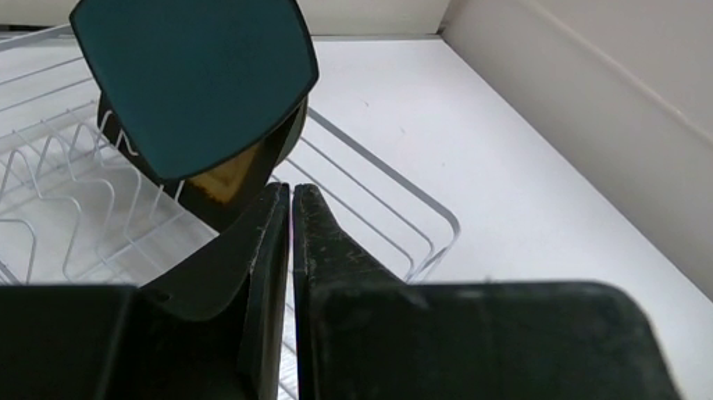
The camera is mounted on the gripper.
I'm aiming for the dark teal plate at (200, 59): left or right from here?
Answer:
With the gripper as reference, the dark teal plate at (200, 59) sits to the left.
How far must I push the gripper forward so the fingertips line up with the dark teal plate at (200, 59)?
Answer:
Projected onto the approach axis, the distance from the fingertips to the dark teal plate at (200, 59) comes to 0.223m.
